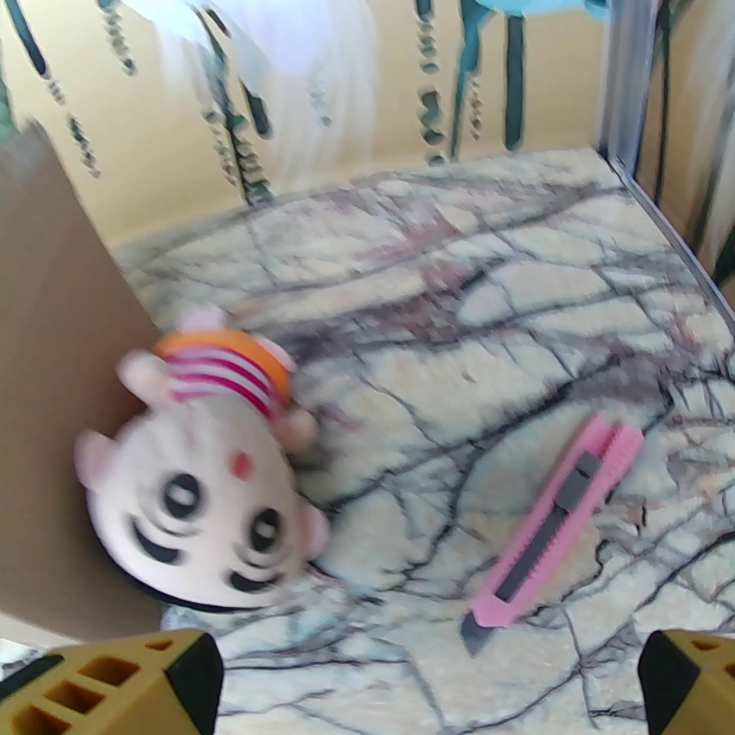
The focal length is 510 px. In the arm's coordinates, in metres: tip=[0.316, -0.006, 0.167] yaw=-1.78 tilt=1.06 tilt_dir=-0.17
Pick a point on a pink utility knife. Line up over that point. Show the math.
Pink utility knife: at (557, 513)
Spot straight below the gripper: (461, 652)
Gap right in the picture ≈ 0.054 m
Gap up in the picture ≈ 0.074 m
Picture right, in the arm's axes = (cos(yaw), sin(yaw)) = (cos(-1.78), sin(-1.78)) = (-0.208, -0.978)
Picture up, in the arm's axes = (-sin(yaw), cos(yaw)) = (0.978, -0.208)
Move = gap right * picture right + gap up * picture up = 0.054 * (-0.208, -0.978) + 0.074 * (0.978, -0.208) = (0.061, -0.068) m
Goal = tip + move = (0.316, -0.006) + (0.061, -0.068) = (0.377, -0.074) m
Distance to move = sqrt(0.061^2 + (-0.068)^2) = 0.091 m
Already lined up (within 0.02 m)? 0.091 >= 0.02, so no
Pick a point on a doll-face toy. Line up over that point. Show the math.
Doll-face toy: at (192, 506)
Spot straight below the gripper: (461, 652)
Gap right in the picture ≈ -0.110 m
Gap up in the picture ≈ 0.050 m
Picture right, in the arm's axes = (cos(yaw), sin(yaw)) = (cos(-1.78), sin(-1.78)) = (-0.208, -0.978)
Picture up, in the arm's axes = (-sin(yaw), cos(yaw)) = (0.978, -0.208)
Move = gap right * picture right + gap up * picture up = -0.110 * (-0.208, -0.978) + 0.050 * (0.978, -0.208) = (0.072, 0.097) m
Goal = tip + move = (0.316, -0.006) + (0.072, 0.097) = (0.388, 0.091) m
Distance to move = sqrt(0.072^2 + 0.097^2) = 0.121 m
Already lined up (within 0.02 m)? 0.121 >= 0.02, so no
